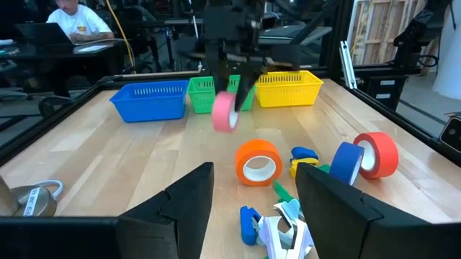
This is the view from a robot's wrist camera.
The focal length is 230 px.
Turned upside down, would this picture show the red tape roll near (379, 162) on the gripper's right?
no

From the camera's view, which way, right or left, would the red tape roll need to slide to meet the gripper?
left

